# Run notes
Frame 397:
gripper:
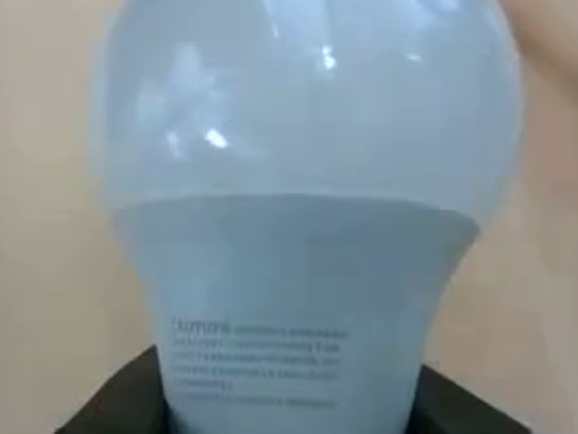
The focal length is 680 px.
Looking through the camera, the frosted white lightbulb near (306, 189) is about 7.3 centimetres away.
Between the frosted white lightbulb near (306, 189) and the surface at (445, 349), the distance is 8.1 centimetres.
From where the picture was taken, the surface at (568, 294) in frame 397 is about 14.7 centimetres away.
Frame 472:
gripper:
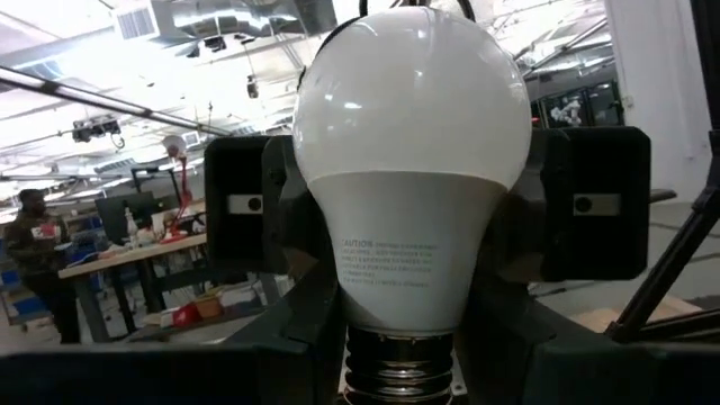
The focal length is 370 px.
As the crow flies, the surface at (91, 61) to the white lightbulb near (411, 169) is 443.5 centimetres.
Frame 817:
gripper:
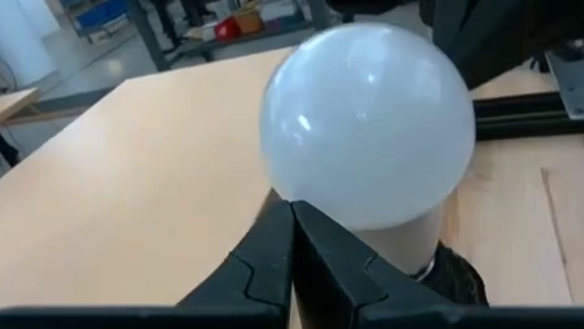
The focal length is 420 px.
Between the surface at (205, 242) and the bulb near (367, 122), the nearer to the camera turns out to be the bulb near (367, 122).
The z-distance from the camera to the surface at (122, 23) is 536.8 centimetres.
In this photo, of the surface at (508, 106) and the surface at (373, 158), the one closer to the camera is the surface at (373, 158).
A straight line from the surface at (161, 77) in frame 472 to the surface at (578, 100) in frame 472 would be 505.6 centimetres long.
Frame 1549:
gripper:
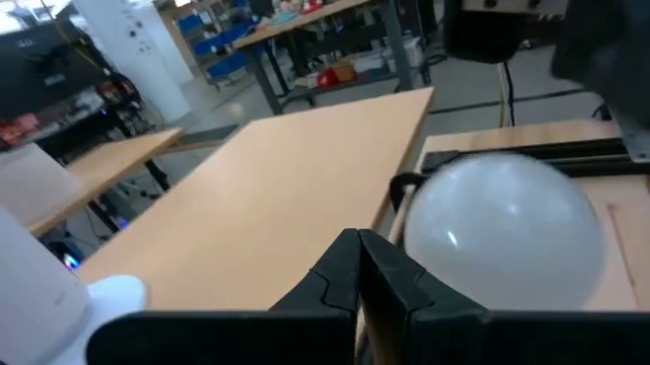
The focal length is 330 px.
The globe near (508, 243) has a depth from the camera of 9.9 centimetres.
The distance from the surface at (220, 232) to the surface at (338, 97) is 224.9 centimetres.
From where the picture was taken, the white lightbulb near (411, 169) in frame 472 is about 7.2 centimetres away.
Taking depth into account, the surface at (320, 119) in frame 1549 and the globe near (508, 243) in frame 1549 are 99.7 centimetres apart.
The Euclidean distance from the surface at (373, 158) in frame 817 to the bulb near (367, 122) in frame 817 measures 1.0 centimetres.
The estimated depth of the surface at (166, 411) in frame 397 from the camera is 7.9 centimetres.
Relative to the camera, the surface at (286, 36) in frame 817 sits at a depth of 259.1 centimetres.
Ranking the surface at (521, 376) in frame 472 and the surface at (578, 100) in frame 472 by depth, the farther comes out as the surface at (578, 100) in frame 472.
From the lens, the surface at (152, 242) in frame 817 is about 55.7 centimetres away.
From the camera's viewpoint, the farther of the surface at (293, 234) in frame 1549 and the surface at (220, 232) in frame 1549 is the surface at (220, 232) in frame 1549.
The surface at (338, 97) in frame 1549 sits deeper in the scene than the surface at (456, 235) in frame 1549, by 265.9 centimetres.
